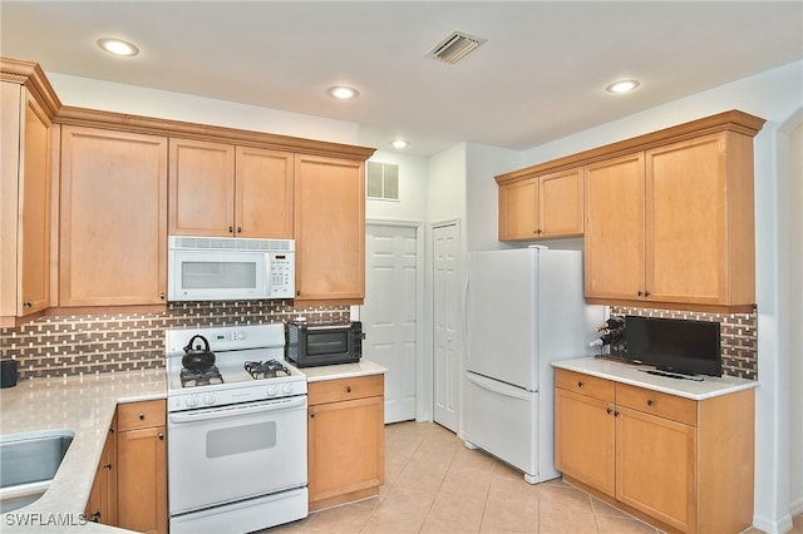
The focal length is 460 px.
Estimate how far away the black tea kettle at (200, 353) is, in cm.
278.5
